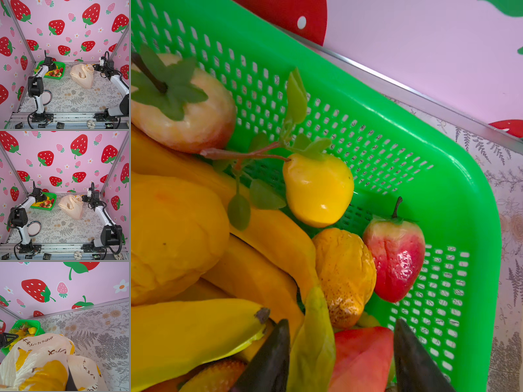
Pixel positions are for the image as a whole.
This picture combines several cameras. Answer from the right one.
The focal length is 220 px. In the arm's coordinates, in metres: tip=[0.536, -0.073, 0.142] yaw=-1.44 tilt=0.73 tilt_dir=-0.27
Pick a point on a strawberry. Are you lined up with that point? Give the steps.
Strawberry: pixel (397, 261)
Going straight down, the gripper lands at: (341, 332)
Offset right in the image ~ 0.077 m
Offset up in the image ~ 0.023 m
Image right, in the arm's axes = (cos(yaw), sin(yaw)) = (cos(-1.44), sin(-1.44)) = (0.130, -0.991)
Image up, in the arm's axes = (-sin(yaw), cos(yaw)) = (0.991, 0.130)
Move = offset right * image right + offset up * image up = 0.077 * (0.130, -0.991) + 0.023 * (0.991, 0.130) = (0.033, -0.073) m
Goal = tip + move = (0.536, -0.073) + (0.033, -0.073) = (0.569, -0.146) m
Length of the move = sqrt(0.033**2 + (-0.073)**2) = 0.080 m
Lined up (within 0.02 m)? 0.080 >= 0.02, so no
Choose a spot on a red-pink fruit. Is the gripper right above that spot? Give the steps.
Red-pink fruit: pixel (361, 362)
Going straight down, the gripper lands at: (341, 332)
Offset right in the image ~ 0.019 m
Offset up in the image ~ -0.022 m
Image right, in the arm's axes = (cos(yaw), sin(yaw)) = (cos(-1.44), sin(-1.44)) = (0.130, -0.991)
Image up, in the arm's axes = (-sin(yaw), cos(yaw)) = (0.991, 0.130)
Move = offset right * image right + offset up * image up = 0.019 * (0.130, -0.991) + (-0.022) * (0.991, 0.130) = (-0.019, -0.022) m
Goal = tip + move = (0.536, -0.073) + (-0.019, -0.022) = (0.517, -0.095) m
Length of the move = sqrt((-0.019)**2 + (-0.022)**2) = 0.029 m
Lined up (within 0.02 m)? 0.029 >= 0.02, so no
